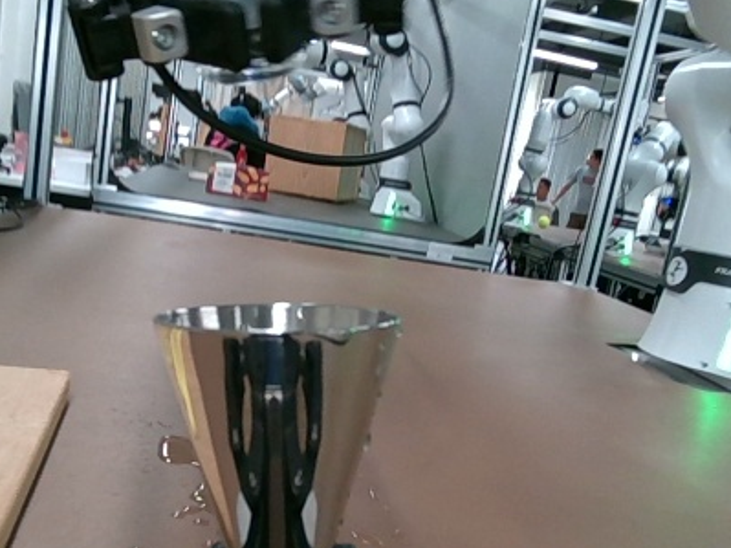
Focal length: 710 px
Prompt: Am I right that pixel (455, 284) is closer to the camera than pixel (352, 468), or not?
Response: nope

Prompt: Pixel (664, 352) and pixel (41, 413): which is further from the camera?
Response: pixel (664, 352)

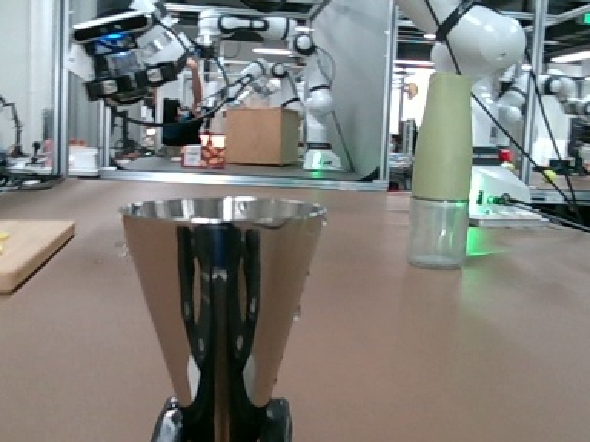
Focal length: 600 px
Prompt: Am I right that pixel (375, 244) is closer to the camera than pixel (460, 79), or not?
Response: nope

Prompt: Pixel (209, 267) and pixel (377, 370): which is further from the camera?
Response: pixel (377, 370)

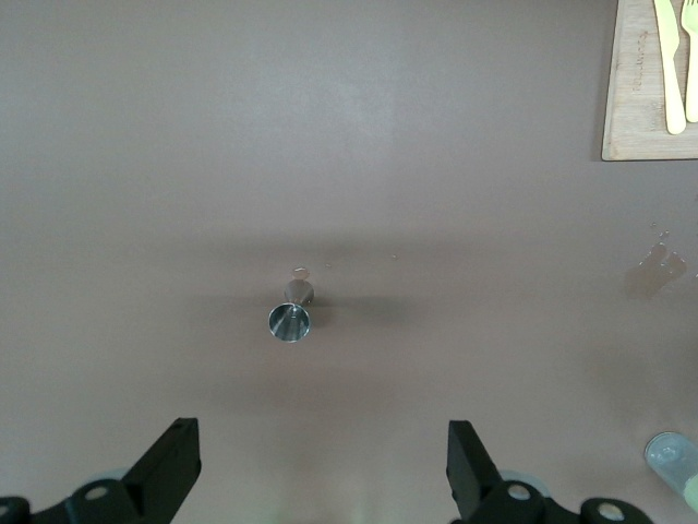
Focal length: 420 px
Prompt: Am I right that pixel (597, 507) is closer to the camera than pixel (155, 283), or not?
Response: yep

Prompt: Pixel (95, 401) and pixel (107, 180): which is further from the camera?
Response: pixel (95, 401)

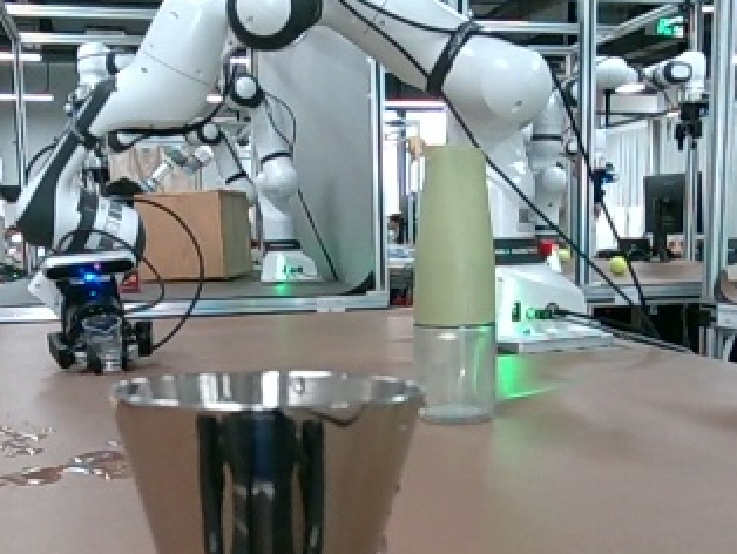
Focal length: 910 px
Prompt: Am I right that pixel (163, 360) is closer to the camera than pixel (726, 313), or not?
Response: yep

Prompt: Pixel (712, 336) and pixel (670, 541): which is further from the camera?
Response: pixel (712, 336)

